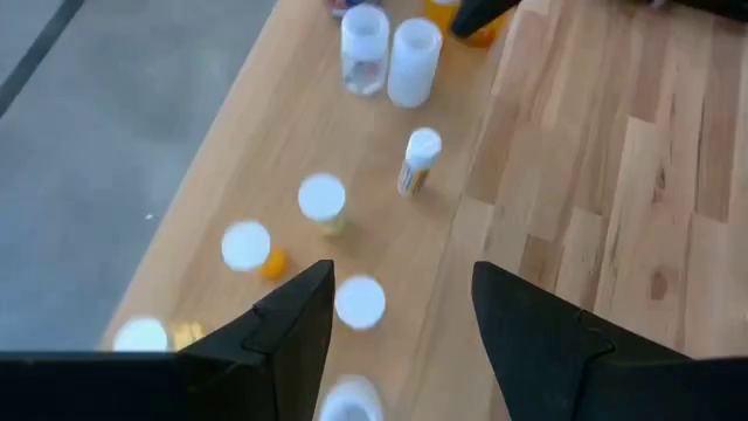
- Which way should the camera pan to bring the white cap at pixel (246,244) to the middle of the frame: right or left?
- Left.
- If a person looks straight into the lens, is the white bottle at pixel (416,45) on their left side relative to the white cap at pixel (246,244)?
- Yes.
- If you spun the picture half a turn, which of the white bottle at pixel (416,45) or the white cap at pixel (246,244) would sit lower in the frame?
- The white bottle.
